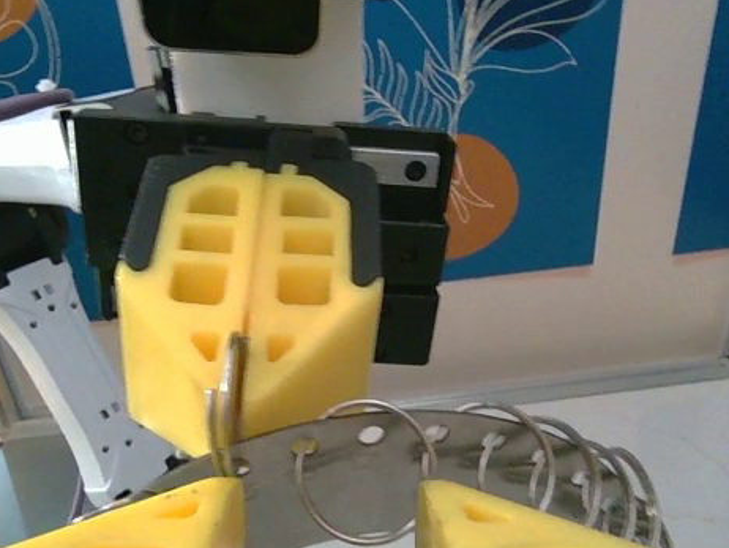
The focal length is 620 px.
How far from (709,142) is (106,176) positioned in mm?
806

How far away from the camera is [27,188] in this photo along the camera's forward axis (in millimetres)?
348

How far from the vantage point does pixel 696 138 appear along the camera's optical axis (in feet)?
2.554

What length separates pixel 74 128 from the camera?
5.87 inches

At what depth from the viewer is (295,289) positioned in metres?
0.117

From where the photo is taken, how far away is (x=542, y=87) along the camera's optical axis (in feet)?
2.370

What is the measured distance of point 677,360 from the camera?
91.2 centimetres

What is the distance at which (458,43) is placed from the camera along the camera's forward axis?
687mm

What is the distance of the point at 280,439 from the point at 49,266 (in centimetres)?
41.9

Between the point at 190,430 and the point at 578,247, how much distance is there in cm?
78.2

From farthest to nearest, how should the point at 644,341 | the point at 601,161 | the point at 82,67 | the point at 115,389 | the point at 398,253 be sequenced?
the point at 644,341 → the point at 601,161 → the point at 82,67 → the point at 115,389 → the point at 398,253

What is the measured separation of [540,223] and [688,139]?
0.654 feet

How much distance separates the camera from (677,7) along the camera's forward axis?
705 millimetres

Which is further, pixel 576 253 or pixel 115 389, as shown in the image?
pixel 576 253

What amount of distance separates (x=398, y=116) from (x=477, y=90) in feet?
0.305

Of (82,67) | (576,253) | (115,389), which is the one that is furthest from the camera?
(576,253)

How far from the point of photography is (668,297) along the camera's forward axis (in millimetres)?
879

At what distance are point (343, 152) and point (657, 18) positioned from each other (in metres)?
0.694

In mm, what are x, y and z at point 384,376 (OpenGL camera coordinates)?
(26, -144, -868)

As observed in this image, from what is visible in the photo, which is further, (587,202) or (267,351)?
(587,202)

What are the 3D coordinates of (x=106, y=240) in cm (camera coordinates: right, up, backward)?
(-7.0, 0.9, -16.3)

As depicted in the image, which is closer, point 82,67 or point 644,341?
point 82,67

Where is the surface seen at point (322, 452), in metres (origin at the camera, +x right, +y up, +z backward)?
(-0.007, -0.031, -0.107)
